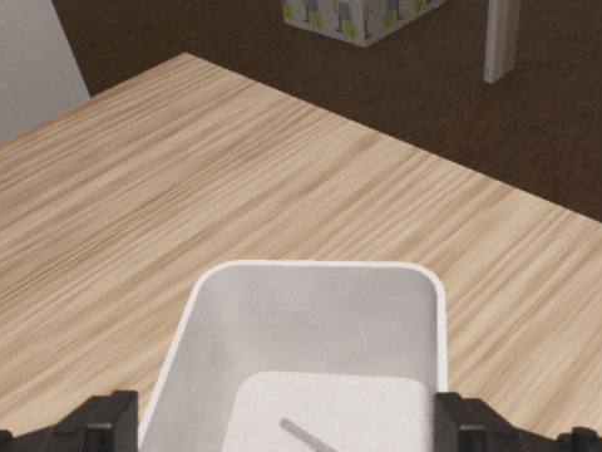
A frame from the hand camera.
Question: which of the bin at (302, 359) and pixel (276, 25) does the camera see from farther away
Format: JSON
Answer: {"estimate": "pixel (276, 25)"}

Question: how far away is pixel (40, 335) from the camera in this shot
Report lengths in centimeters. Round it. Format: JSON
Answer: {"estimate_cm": 32}

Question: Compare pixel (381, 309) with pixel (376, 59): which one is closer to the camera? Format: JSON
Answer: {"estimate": "pixel (381, 309)"}

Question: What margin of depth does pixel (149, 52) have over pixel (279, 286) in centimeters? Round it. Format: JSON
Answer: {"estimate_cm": 239}

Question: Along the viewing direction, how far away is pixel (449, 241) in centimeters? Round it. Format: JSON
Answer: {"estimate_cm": 33}

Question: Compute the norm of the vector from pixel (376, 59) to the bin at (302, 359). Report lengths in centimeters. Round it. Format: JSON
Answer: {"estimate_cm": 215}

